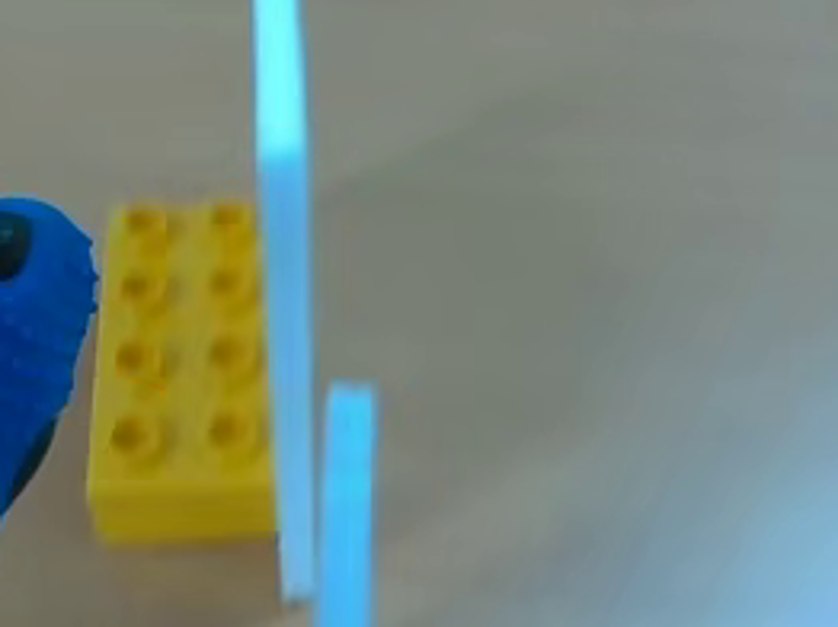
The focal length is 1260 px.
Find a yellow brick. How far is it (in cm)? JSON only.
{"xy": [183, 420], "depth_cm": 20.3}
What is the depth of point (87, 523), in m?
0.22
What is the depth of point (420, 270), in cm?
26.0
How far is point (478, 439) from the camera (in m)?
0.23
